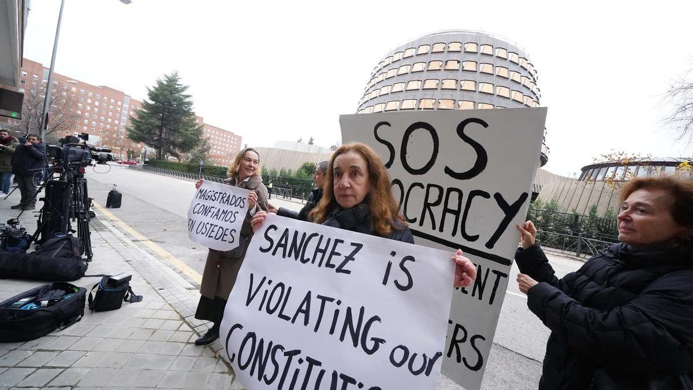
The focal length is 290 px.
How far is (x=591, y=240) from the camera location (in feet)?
42.7

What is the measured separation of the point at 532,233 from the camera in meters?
1.59

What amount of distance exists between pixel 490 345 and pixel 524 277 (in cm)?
40

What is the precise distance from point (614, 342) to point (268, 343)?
1.38 m

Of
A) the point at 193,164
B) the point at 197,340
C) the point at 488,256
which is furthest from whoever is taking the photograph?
the point at 193,164

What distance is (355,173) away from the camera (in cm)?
154

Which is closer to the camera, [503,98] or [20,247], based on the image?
[20,247]

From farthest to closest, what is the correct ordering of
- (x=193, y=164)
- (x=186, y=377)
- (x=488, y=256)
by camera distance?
(x=193, y=164), (x=186, y=377), (x=488, y=256)

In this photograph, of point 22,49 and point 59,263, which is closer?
point 59,263

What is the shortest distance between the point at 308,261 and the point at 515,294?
5.51m

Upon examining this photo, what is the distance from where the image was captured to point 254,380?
4.00ft

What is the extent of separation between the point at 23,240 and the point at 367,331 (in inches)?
213

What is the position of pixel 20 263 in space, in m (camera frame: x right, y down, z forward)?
(-3.62, 0.76, 3.17)

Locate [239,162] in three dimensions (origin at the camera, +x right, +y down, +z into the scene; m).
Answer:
(-1.07, -0.32, 2.84)

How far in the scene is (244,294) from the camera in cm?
144

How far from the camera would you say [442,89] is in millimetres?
55625

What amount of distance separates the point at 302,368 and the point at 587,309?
47.5 inches

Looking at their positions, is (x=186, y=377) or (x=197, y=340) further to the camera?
(x=197, y=340)

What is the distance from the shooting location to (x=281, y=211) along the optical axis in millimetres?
2633

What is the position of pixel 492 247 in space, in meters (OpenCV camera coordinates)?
(0.77, 0.27, 1.51)

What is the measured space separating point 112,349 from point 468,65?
64922 mm

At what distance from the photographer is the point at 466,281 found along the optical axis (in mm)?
1172

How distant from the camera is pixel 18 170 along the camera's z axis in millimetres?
6699
